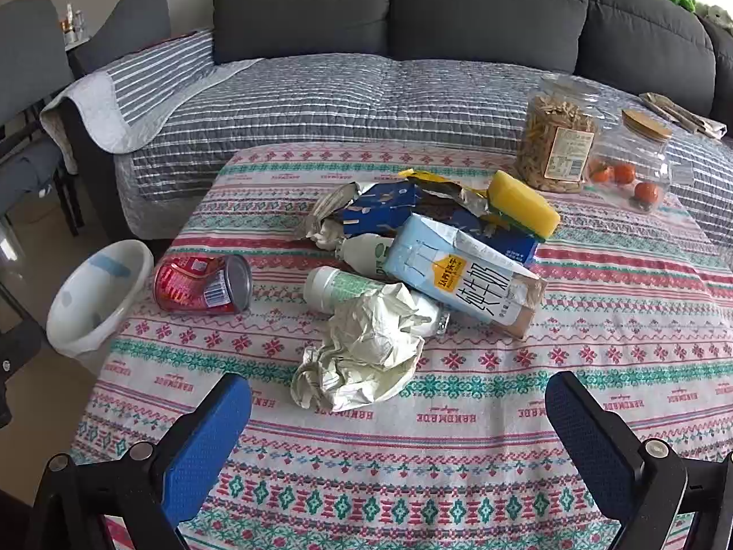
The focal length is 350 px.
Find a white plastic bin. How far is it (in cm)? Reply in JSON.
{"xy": [117, 263], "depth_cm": 38.9}
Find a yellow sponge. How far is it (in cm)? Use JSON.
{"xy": [510, 196], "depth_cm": 27.9}
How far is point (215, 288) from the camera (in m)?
0.26
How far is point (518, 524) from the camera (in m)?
0.17
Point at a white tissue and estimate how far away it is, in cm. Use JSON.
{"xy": [368, 356], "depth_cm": 21.4}
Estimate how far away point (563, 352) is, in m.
0.26
